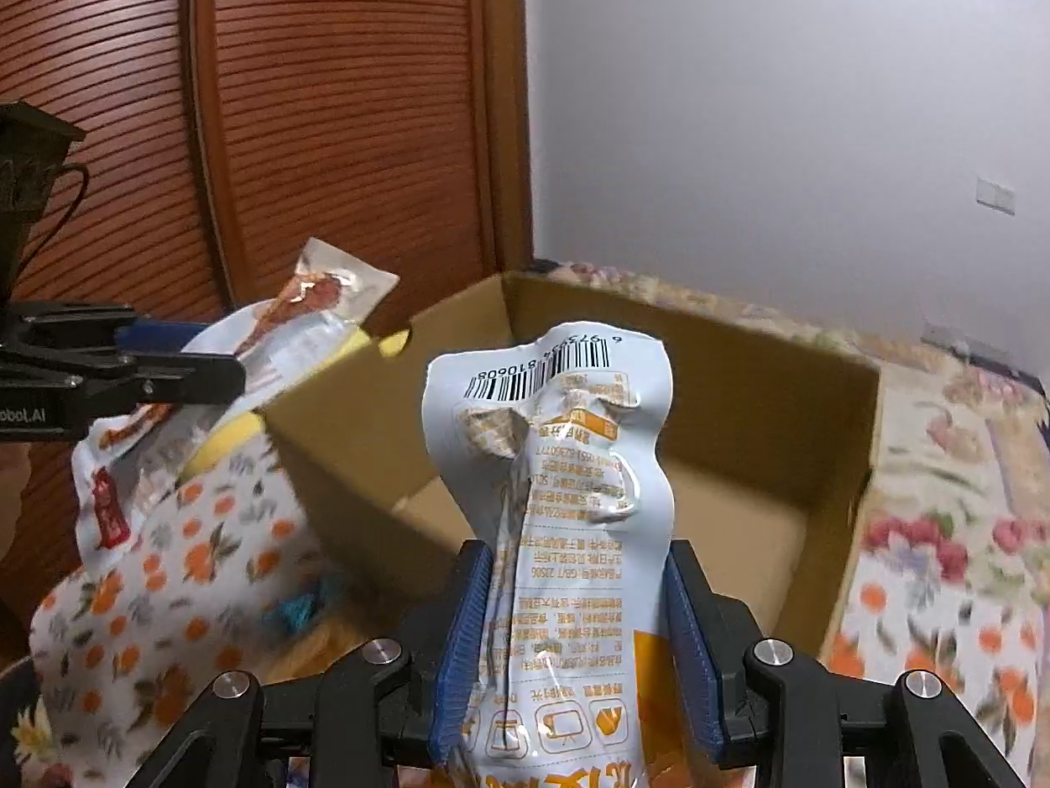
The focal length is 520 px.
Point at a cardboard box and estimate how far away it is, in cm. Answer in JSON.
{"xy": [766, 449], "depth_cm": 35.4}
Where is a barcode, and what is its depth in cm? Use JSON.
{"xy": [505, 384], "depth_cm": 13.3}
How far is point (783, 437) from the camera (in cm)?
34.3
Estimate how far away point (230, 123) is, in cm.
60.0
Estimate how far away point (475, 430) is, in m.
0.123
